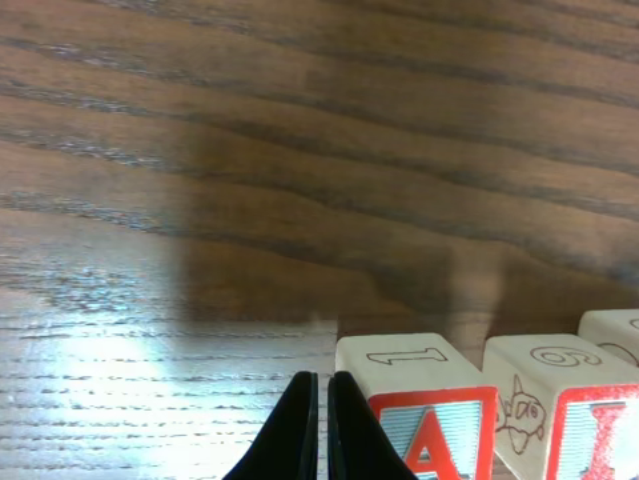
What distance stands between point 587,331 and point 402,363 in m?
0.06

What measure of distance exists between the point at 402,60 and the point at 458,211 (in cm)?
4.1

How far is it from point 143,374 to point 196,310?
0.070 ft

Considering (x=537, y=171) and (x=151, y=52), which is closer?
(x=151, y=52)

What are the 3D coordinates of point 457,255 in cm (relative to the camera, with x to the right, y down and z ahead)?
(3.7, 0.4, 11.7)

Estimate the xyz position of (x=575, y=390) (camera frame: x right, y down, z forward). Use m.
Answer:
(0.057, 0.033, 0.095)

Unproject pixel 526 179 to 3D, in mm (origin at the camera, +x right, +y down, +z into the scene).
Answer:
(56, -16, 116)

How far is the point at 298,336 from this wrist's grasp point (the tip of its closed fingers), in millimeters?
20

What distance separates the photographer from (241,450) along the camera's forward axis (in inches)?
4.58

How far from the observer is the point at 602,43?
0.11m

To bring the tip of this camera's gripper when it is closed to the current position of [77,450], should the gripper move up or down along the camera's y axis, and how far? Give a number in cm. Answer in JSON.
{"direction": "down", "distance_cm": 1.9}

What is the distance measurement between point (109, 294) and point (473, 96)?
10.3 cm

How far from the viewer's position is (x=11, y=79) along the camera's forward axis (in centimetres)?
9.2

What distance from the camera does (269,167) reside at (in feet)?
0.34

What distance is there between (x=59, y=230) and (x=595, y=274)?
0.471 ft

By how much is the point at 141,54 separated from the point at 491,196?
0.305 ft

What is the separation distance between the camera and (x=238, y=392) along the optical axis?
11.3cm

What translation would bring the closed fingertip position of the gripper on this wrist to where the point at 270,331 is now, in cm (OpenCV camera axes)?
(-1.2, -1.0, 1.6)

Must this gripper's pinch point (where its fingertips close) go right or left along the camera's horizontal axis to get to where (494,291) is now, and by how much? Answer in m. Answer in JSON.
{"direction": "right", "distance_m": 0.050}

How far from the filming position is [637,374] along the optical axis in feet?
0.33

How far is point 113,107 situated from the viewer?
9.7 centimetres

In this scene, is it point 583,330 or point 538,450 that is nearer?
point 538,450

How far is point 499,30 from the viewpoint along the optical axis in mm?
108

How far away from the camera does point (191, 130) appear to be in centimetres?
10.0

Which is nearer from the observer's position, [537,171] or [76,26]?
[76,26]
